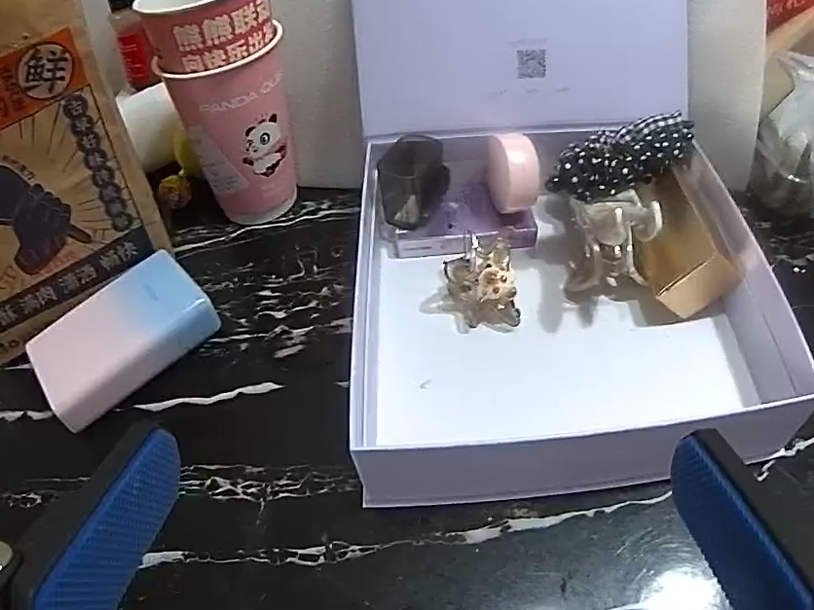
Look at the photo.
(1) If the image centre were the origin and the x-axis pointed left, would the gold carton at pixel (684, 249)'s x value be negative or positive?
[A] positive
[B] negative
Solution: B
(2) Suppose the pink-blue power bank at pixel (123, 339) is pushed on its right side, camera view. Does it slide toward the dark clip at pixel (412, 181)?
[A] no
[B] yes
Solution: A
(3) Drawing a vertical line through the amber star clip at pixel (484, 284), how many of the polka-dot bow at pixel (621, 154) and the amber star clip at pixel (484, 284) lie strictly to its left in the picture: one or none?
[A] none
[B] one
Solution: A
